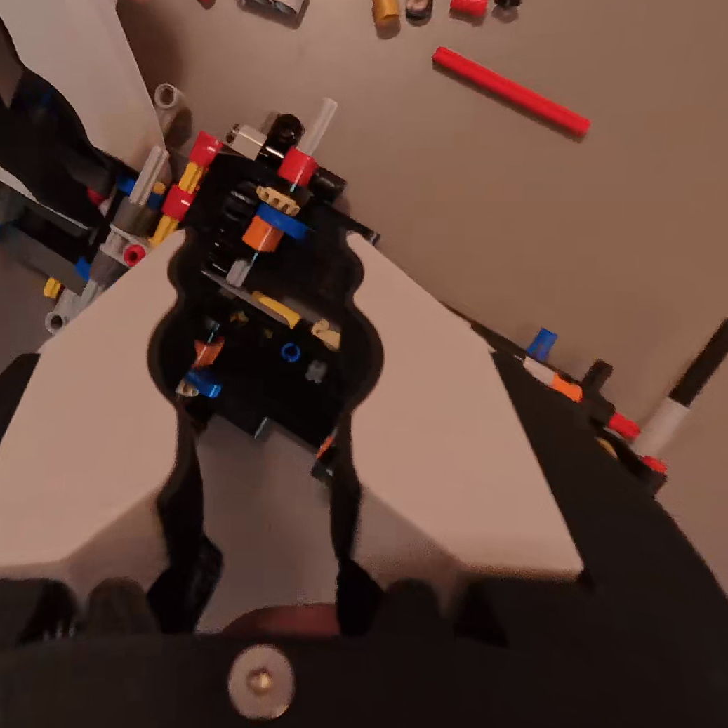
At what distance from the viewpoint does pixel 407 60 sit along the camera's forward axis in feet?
0.534

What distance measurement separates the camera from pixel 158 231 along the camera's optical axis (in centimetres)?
14.5

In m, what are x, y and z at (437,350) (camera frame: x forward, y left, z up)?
(0.098, -0.011, 0.003)

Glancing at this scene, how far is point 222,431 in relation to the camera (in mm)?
183

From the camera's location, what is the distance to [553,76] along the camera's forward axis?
0.537ft

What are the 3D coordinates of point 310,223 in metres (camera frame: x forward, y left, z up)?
(0.156, 0.016, 0.041)

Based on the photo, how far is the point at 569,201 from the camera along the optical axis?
17.0 cm

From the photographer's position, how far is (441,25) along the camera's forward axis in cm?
16.1

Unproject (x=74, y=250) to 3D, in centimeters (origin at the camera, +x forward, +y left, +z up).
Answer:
(16.2, 9.2, 3.6)

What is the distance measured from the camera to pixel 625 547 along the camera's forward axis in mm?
74

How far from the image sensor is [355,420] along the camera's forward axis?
0.273ft

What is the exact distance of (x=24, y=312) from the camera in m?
0.177
